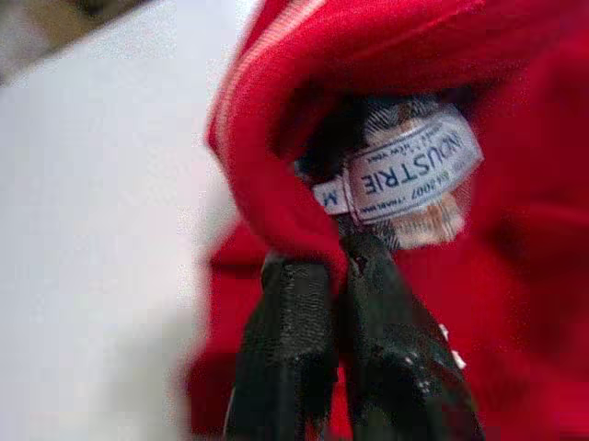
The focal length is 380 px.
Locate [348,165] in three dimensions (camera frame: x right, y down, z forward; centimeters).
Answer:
(1.3, -1.4, 9.7)

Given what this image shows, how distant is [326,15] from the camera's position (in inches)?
2.63

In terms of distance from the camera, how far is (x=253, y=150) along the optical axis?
0.068 meters

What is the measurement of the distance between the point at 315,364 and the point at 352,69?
54 mm

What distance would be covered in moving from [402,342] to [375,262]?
19 millimetres

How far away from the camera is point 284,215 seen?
0.239 feet

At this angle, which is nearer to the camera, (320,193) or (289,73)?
(289,73)

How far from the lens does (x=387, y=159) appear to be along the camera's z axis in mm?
94

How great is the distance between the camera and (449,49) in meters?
0.070

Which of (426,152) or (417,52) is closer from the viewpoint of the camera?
(417,52)

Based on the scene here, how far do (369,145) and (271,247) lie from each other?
39 millimetres

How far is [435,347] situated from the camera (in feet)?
0.200

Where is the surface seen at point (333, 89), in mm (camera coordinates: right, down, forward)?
(8, -29, 81)

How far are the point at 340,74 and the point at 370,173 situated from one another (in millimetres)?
30

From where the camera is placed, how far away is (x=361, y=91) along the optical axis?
0.085 meters

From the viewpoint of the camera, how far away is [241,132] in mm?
66

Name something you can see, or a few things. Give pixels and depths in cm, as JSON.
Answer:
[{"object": "neck label", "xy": [413, 161], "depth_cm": 9.4}]
